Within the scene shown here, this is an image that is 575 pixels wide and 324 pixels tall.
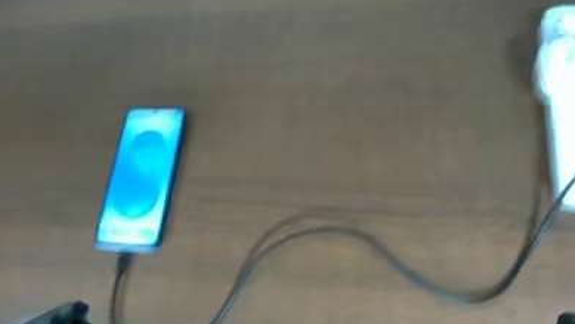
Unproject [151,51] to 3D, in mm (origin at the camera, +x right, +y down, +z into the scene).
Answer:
(-170, -140, 617)

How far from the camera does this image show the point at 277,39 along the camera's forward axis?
58.1cm

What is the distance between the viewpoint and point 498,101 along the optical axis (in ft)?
1.598

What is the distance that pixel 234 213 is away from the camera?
20.04 inches

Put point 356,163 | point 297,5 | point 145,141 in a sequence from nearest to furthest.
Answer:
1. point 356,163
2. point 145,141
3. point 297,5

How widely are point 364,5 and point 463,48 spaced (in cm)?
13.1

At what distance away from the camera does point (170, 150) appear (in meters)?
0.544

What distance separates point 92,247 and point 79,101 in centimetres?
19.2

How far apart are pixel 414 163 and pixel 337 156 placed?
80mm

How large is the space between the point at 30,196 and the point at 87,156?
0.260 ft

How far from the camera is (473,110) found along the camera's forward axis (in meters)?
0.490

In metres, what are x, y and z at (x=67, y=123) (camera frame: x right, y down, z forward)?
(-0.267, -0.047, 0.604)

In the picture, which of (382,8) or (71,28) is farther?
(71,28)

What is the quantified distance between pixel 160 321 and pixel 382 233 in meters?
0.236

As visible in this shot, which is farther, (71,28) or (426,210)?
(71,28)

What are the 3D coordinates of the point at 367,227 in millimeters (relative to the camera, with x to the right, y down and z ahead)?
(80, 64, 471)

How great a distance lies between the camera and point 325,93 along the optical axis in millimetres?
537

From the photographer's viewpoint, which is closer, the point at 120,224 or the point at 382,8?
the point at 120,224

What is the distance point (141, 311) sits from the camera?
0.494 metres

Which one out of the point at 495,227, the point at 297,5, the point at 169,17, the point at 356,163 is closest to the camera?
the point at 495,227

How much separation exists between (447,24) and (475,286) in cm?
29.2

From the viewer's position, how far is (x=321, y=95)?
53.8 cm

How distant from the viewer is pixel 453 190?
464mm
